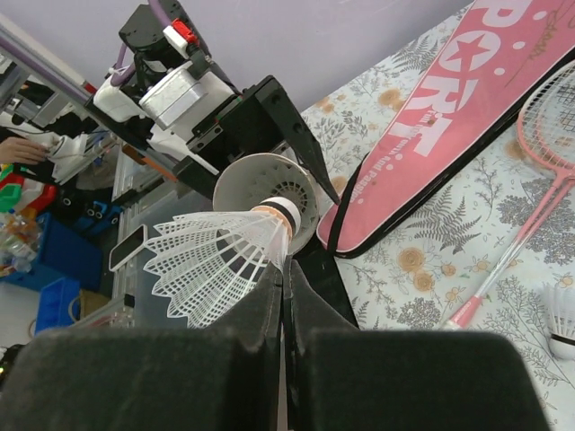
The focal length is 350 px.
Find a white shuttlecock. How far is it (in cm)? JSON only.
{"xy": [560, 298], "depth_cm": 42.4}
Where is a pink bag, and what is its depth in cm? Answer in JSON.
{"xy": [508, 44], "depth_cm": 60.6}
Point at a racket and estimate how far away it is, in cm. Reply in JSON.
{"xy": [545, 121], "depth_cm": 53.0}
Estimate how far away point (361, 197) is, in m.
0.603
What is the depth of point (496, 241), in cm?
49.2
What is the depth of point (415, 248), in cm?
54.8
